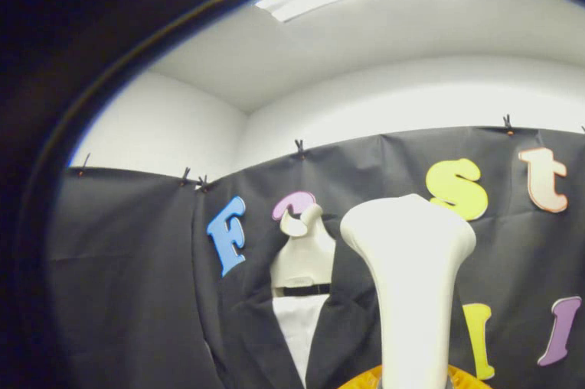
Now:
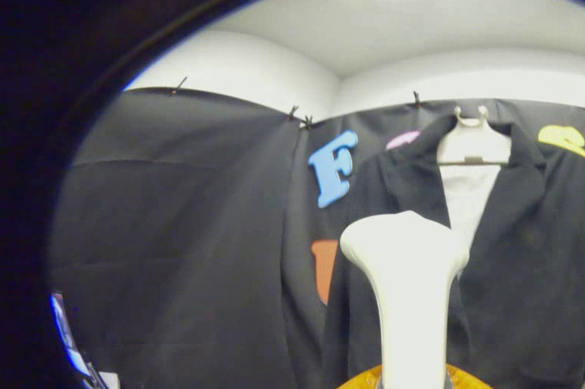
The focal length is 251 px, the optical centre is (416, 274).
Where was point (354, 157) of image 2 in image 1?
[244, 226]
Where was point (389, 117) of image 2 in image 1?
[274, 174]
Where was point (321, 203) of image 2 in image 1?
[224, 277]
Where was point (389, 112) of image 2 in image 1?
[273, 168]
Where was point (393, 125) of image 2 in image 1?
[278, 184]
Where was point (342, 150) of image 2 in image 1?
[233, 219]
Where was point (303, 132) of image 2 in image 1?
[200, 196]
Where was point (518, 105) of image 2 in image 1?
[406, 139]
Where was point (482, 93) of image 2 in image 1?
[369, 131]
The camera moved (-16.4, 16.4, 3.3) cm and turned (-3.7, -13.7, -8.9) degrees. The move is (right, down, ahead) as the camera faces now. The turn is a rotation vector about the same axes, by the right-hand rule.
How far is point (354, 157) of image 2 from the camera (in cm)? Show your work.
Same point in image 1: (244, 226)
Lens distortion: too large to triangulate
Estimated depth ≈ 83.5 cm
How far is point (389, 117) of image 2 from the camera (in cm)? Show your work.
Same point in image 1: (274, 174)
Lens distortion: too large to triangulate
Estimated depth ≈ 82.4 cm
